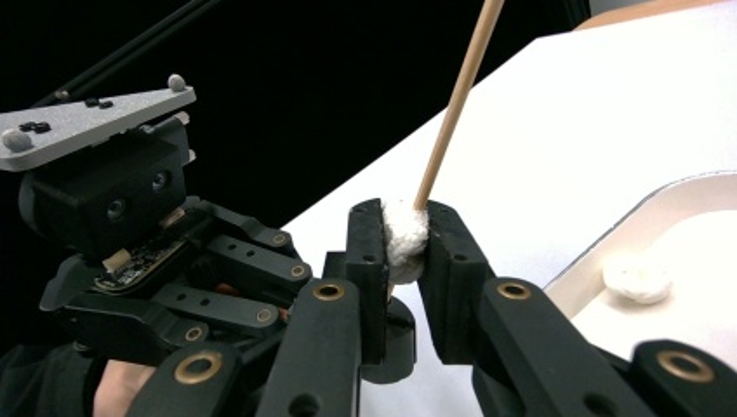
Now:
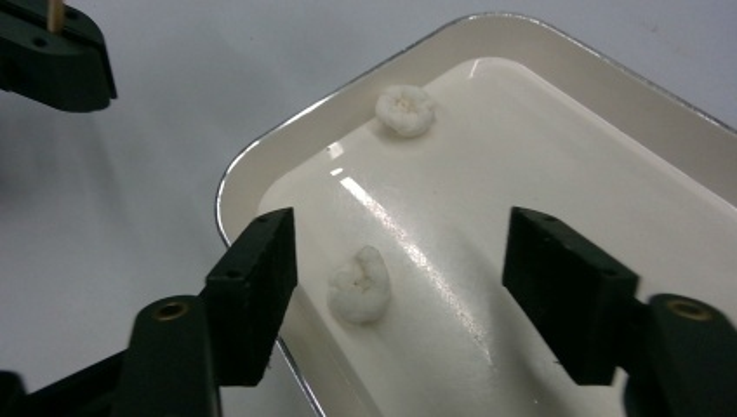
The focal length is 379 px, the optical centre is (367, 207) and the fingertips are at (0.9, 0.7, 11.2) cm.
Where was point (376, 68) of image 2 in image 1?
[591, 248]
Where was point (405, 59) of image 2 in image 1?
[617, 235]
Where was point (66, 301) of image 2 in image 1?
out of view
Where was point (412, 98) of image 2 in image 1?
[639, 266]
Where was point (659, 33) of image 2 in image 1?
out of view
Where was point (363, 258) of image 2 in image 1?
out of view
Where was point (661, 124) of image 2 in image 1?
out of view
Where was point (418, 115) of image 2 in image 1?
[653, 281]
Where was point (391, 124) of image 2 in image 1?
[627, 293]
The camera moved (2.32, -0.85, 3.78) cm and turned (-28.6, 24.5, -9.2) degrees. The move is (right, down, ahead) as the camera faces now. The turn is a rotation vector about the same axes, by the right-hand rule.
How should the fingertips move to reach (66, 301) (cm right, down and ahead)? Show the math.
Same point in image 1: out of view, so can't triangulate
Estimated depth ≈ 14.2 cm
Right of the camera = (x − centre x) × depth ÷ focal length = (66 − 367) × 14.2 ÷ 379 = -11.3 cm
Down from the camera = (y − centre y) × depth ÷ focal length = (301 − 207) × 14.2 ÷ 379 = 3.5 cm
From the fingertips = (right, down, depth) − fingertips = (-11.3, 3.5, 14.2) − (0.9, 0.7, 11.2) = (-12.2, 2.8, 3.0) cm
Is that point where the fingertips would close? no
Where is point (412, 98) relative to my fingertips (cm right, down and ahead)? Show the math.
Same point in image 1: (639, 266)
Lens distortion: small
With the camera's turn undone = (639, 266) rotated by (28.6, -24.5, 9.2) degrees = (448, 101)
Parallax in x = 448 − 412 = 36 px
Pixels from centre = 448 − 367 = 81 px
Depth = (focal length × move right − pixels from centre × move ahead) ÷ parallax = (379 × 2.32 − 81 × 3.78) ÷ 36 = (879.28 − 306.18) ÷ 36 = 573.1 ÷ 36 = 15.9 cm
Right of the camera = (x − centre x) × depth ÷ focal length = (412 − 367) × 15.9 ÷ 379 = 1.9 cm
Down from the camera = (y − centre y) × depth ÷ focal length = (98 − 207) × 15.9 ÷ 379 = -4.6 cm
From the fingertips = (right, down, depth) − fingertips = (1.9, -4.6, 15.9) − (0.9, 0.7, 11.2) = (1.0, -5.3, 4.7) cm
Is that point where the fingertips would close? no
